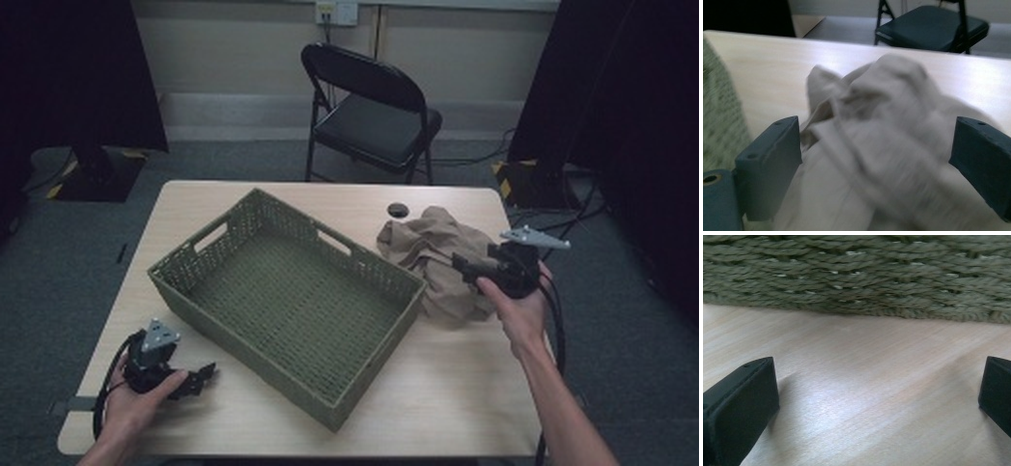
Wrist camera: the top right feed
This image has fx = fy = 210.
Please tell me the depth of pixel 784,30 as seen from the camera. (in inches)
about 54.7 inches
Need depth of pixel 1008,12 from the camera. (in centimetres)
about 122.2 centimetres
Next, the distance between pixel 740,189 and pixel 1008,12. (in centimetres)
about 161.4 centimetres
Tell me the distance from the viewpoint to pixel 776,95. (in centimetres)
about 34.9 centimetres
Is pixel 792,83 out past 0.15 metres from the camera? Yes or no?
yes
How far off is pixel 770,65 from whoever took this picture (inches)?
about 16.5 inches
